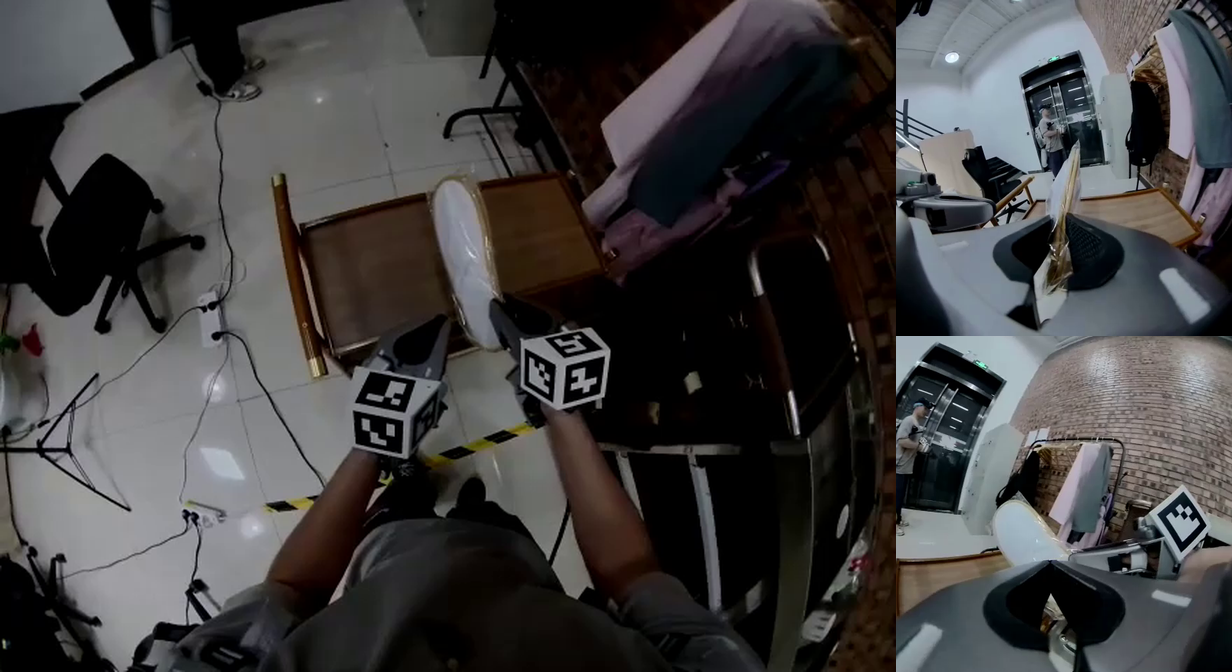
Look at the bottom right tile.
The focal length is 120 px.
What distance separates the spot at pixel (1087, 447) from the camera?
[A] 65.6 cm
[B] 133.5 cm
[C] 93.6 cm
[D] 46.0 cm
A
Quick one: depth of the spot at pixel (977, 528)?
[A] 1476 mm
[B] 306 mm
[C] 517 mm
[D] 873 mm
A
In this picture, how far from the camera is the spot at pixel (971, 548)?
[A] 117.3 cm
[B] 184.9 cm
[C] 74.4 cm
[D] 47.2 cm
A
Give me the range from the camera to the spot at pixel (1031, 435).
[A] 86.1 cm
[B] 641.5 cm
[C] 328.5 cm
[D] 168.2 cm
D
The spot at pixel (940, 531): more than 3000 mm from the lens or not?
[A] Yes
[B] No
B
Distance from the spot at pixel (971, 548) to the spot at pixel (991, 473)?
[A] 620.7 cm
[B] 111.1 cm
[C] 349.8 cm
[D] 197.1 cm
B
